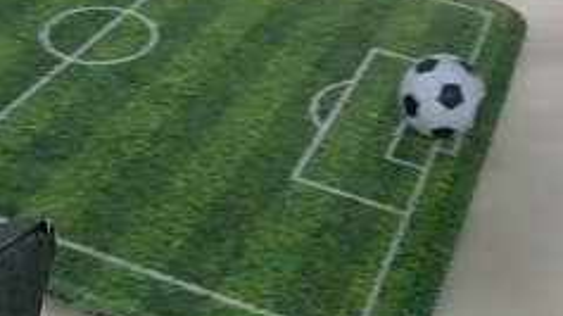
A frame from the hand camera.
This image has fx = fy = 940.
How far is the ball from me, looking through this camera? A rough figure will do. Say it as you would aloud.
twenty-four centimetres
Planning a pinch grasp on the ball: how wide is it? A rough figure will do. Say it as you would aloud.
two centimetres
